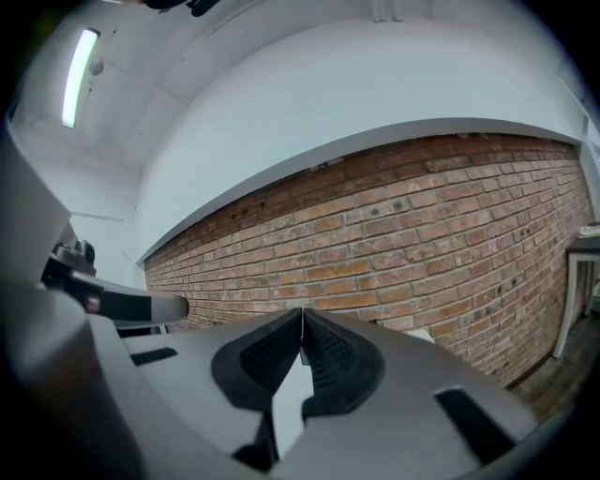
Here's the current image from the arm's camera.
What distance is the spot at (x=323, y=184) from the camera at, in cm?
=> ~54.2 centimetres
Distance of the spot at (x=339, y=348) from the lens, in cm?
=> ~6.2 centimetres
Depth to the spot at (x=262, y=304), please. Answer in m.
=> ~0.606 metres
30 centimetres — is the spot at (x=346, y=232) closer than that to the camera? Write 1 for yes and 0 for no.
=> 0
